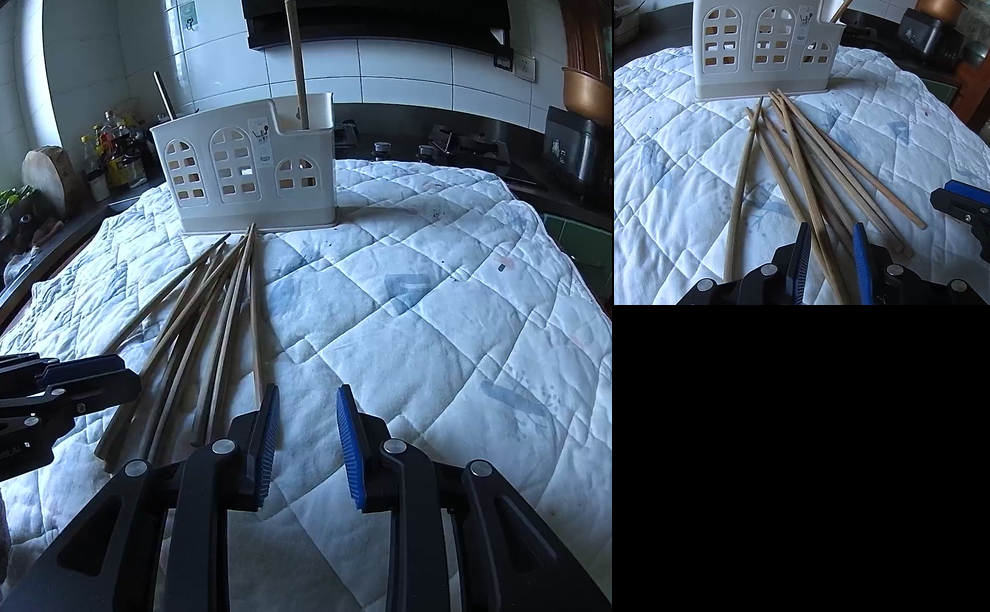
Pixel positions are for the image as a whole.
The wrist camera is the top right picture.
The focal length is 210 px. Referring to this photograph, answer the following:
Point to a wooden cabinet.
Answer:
(986,4)

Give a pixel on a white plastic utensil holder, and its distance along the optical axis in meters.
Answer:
(764, 45), 0.225 meters

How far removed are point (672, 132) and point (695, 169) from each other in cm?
6.9

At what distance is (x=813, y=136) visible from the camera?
0.695 feet

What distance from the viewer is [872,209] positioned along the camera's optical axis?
159 millimetres

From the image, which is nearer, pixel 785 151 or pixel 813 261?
pixel 813 261

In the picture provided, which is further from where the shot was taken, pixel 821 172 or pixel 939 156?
pixel 939 156

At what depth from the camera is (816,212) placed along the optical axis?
14.7 cm

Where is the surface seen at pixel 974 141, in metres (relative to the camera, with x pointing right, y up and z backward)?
(0.304, 0.029, -0.291)

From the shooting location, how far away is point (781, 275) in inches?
2.84

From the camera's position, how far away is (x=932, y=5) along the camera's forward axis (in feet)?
2.141

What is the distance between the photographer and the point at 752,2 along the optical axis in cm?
18.2

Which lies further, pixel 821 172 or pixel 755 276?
pixel 821 172

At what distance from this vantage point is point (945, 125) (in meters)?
0.309

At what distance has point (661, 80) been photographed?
11.41 inches

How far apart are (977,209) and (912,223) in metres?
0.062

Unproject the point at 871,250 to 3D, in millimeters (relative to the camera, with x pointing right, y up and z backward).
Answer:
(31, -44, -85)

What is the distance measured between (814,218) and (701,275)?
88 millimetres

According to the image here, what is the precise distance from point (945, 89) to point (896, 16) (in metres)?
0.582
